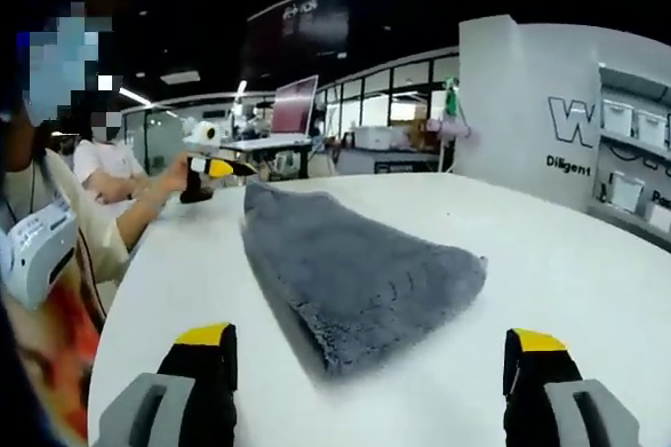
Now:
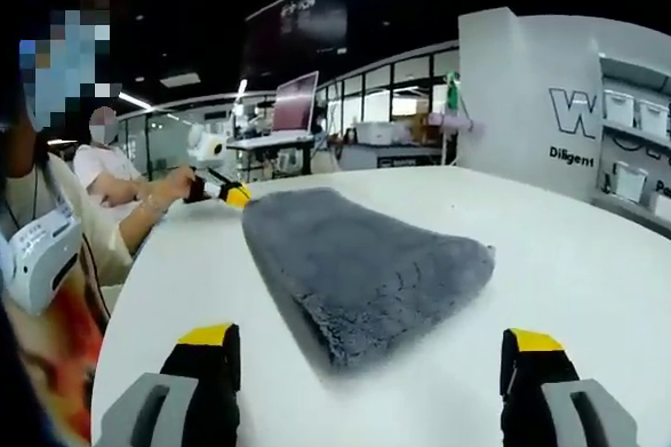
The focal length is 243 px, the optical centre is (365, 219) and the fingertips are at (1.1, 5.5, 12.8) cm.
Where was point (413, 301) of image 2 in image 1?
[405, 310]
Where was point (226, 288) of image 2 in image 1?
[223, 291]
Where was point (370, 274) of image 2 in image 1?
[365, 283]
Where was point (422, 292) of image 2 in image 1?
[414, 301]
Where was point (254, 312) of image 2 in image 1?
[250, 316]
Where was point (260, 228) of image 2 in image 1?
[257, 233]
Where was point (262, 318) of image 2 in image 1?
[258, 322]
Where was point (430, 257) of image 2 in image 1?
[423, 267]
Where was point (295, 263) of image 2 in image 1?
[291, 268]
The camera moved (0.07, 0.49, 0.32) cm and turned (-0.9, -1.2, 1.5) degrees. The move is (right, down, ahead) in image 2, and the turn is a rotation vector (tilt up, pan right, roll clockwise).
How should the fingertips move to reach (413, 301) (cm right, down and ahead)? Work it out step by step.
Match in image 1: (405, 310)
Lens distortion: small
Corrected for the turn = (405, 310) rotated by (0.9, 1.2, -1.5) degrees = (412, 305)
Parallax in y = 305 - 301 = 4 px, too small to triangulate
Depth by eye ~ 15.3 cm
Right of the camera ~ 3.2 cm
Down from the camera ~ 5.4 cm
Offset = (right, down, depth) - fingertips = (3.2, 5.4, 15.3) - (1.1, 5.5, 12.8) = (2.1, -0.1, 2.5) cm
Between the fingers? no
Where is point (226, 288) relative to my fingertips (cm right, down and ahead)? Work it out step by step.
Match in image 1: (223, 291)
Lens distortion: too large to triangulate
Depth by eye ~ 21.4 cm
Right of the camera ~ -14.4 cm
Down from the camera ~ 7.1 cm
Offset = (right, down, depth) - fingertips = (-14.4, 7.1, 21.4) - (1.1, 5.5, 12.8) = (-15.5, 1.6, 8.6) cm
Between the fingers? no
